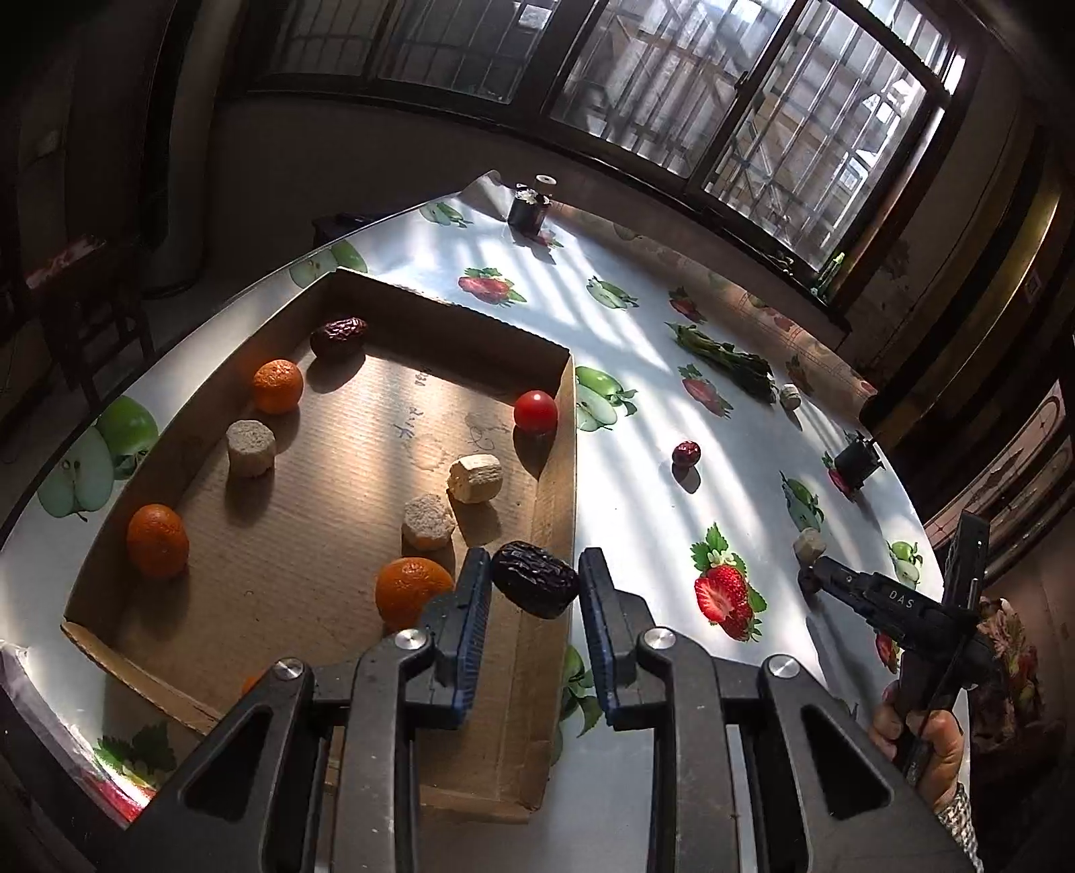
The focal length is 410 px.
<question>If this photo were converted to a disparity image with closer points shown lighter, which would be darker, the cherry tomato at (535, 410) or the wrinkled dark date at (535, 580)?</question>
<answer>the cherry tomato</answer>
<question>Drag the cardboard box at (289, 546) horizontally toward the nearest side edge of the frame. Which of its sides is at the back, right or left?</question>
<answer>right</answer>
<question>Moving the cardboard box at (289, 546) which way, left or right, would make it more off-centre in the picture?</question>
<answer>left</answer>
